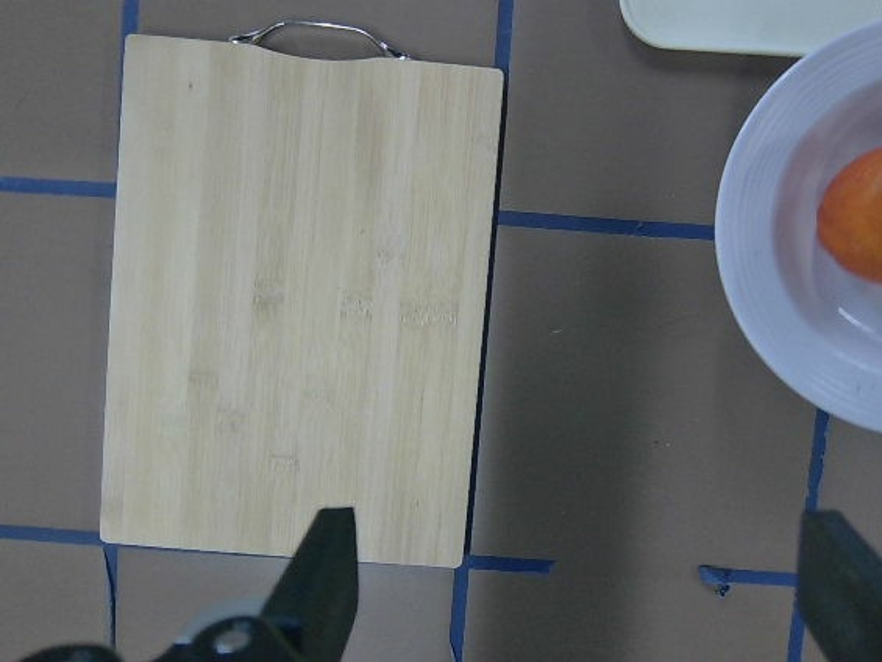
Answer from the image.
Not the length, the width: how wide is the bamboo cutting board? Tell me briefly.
Approximately 24.6 centimetres.
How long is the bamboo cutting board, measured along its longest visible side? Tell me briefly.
35.5 centimetres end to end.
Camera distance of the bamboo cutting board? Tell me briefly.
About 47.7 centimetres.
